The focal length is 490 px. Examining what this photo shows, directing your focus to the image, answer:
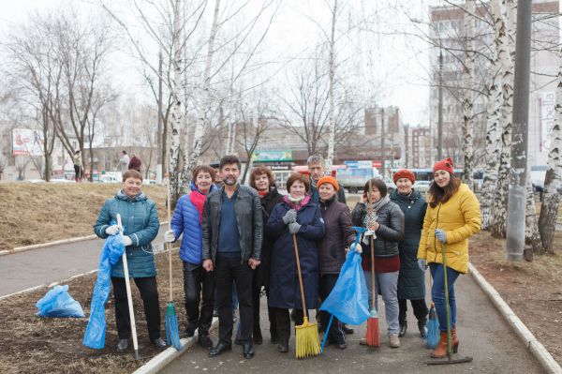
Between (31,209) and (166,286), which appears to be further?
(31,209)

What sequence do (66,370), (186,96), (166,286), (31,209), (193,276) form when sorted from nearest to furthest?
1. (66,370)
2. (193,276)
3. (166,286)
4. (31,209)
5. (186,96)

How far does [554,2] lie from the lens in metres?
13.2

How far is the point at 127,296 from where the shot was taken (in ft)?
15.5

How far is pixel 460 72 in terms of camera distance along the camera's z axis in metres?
25.4

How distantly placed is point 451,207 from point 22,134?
168 feet

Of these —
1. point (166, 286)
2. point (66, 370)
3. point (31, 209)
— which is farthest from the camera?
point (31, 209)

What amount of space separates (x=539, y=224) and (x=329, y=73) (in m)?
13.5

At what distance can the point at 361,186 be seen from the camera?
45250 mm

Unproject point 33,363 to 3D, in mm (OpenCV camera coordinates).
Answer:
(-2240, 1592, 4391)

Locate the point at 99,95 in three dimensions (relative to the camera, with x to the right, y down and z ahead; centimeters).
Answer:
(-1084, -549, 2905)

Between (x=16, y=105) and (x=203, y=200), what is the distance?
32.9m

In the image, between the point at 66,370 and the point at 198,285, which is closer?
the point at 66,370

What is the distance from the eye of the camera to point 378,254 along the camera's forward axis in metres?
5.08

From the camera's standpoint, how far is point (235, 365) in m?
4.55

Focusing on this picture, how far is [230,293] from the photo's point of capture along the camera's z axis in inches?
194

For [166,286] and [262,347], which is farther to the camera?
[166,286]

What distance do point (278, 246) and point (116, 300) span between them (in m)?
1.73

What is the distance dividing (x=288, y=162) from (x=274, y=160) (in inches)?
80.6

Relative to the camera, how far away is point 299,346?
4660mm

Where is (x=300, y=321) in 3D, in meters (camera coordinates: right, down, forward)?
(0.20, 1.40, 5.04)

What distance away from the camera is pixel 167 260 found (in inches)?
372

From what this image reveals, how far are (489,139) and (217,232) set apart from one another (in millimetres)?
10776
